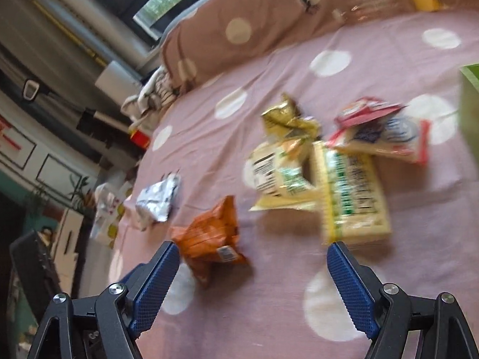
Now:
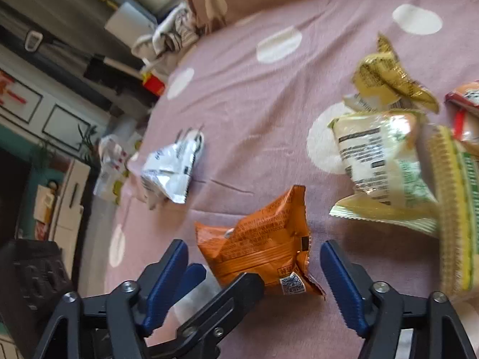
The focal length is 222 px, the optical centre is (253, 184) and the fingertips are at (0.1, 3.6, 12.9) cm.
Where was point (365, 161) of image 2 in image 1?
[264, 173]
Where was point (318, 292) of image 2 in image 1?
[247, 261]
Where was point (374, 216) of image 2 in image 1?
[273, 206]
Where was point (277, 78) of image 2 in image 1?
[227, 129]
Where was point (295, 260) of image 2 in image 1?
[229, 240]
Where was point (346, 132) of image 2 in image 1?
[257, 159]
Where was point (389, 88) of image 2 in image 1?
[281, 126]
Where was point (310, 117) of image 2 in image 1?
[246, 154]
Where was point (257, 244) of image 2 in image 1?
[203, 229]
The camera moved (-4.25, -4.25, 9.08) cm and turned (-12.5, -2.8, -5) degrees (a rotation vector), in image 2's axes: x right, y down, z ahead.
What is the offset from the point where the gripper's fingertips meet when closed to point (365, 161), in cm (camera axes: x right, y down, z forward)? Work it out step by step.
Same point in image 1: (264, 173)
Lens distortion: too large to triangulate
Estimated depth ≈ 11.8 cm
Right of the camera ≈ 6.5 cm
Down from the camera ≈ -1.3 cm
Offset = (right, down, depth) - fingertips = (6.5, -1.3, 11.8) - (0.1, 3.6, 12.9) = (6.4, -4.9, -1.1) cm
Between the fingers? no
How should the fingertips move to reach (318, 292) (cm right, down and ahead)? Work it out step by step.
Same point in image 1: (247, 261)
Lens distortion: too large to triangulate
Estimated depth ≈ 12.7 cm
Right of the camera ≈ 4.1 cm
Down from the camera ≈ 7.0 cm
Offset = (right, down, depth) - fingertips = (4.1, 7.0, 12.7) - (0.1, 3.6, 12.9) = (4.0, 3.4, -0.2) cm
Between the fingers? no
